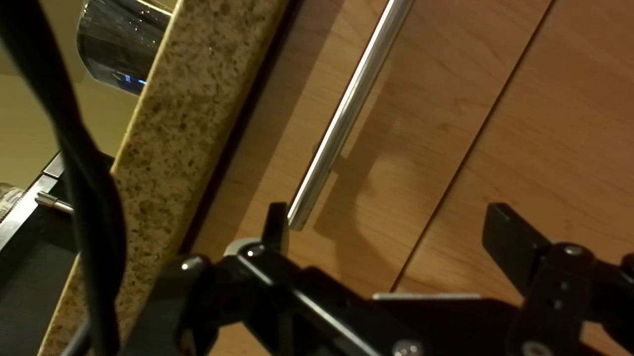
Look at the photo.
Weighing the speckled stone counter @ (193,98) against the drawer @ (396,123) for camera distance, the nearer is the speckled stone counter.
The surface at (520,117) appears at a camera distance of 217 millimetres.
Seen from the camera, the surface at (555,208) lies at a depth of 232 millimetres.
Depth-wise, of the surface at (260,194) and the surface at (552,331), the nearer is the surface at (552,331).
